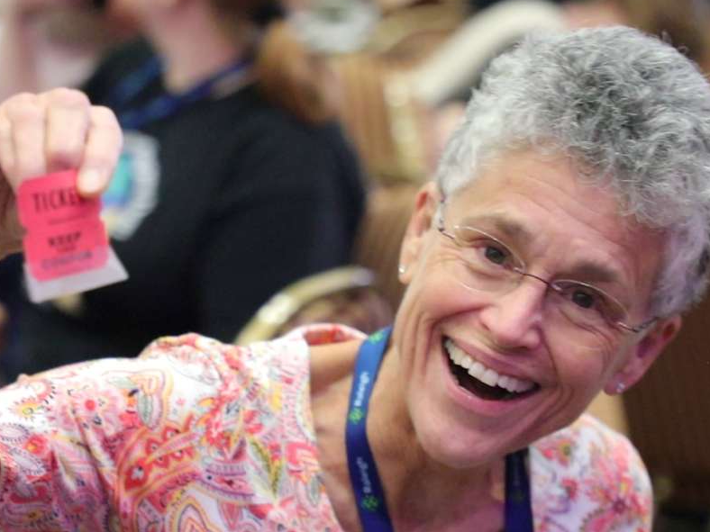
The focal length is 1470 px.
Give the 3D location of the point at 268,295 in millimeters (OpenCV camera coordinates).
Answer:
(-146, 50, 2461)

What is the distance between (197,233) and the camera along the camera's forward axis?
2545 millimetres

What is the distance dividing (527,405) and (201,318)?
4.01ft

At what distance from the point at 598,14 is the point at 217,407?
276cm

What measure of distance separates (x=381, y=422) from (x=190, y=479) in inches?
8.2

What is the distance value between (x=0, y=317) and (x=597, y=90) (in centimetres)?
142

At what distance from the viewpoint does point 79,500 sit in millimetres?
1363

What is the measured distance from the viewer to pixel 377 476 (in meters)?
1.44

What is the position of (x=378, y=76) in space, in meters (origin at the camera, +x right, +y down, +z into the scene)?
(0.08, -0.62, 4.85)

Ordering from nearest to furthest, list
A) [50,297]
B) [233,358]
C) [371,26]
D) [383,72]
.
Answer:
[50,297], [233,358], [383,72], [371,26]

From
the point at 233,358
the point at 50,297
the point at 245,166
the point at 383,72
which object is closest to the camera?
the point at 50,297

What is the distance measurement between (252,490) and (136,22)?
6.06ft

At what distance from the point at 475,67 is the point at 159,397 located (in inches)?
126

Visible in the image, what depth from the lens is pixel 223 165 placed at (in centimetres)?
257

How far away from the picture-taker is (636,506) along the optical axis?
1.58m

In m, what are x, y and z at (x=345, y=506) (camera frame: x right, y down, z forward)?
(-0.01, 0.24, 1.45)

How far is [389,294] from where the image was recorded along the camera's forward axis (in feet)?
8.37

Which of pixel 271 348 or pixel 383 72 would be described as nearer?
pixel 271 348

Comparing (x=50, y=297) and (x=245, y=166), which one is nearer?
(x=50, y=297)

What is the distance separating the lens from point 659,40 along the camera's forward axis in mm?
1441

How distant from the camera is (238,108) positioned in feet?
8.68

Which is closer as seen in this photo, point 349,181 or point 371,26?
point 349,181

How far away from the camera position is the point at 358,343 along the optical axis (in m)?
1.57
